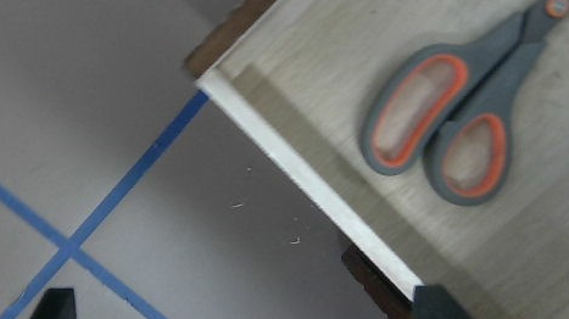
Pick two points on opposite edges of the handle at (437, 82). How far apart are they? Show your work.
True size: about 3.7 cm
Edge pixels: (410, 58), (459, 101)
Apparent size = sqrt((459 - 410)^2 + (101 - 58)^2) = 65 px
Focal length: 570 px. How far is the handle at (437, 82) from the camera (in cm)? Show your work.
Depth = focal length * true size / apparent size = 570 * 3.7 / 65 = 32.4 cm
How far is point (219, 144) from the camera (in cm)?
38.8
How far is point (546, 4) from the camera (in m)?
0.31
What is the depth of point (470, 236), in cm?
33.2
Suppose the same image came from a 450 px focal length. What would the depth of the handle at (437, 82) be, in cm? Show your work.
Depth = focal length * true size / apparent size = 450 * 3.7 / 65 = 25.6 cm
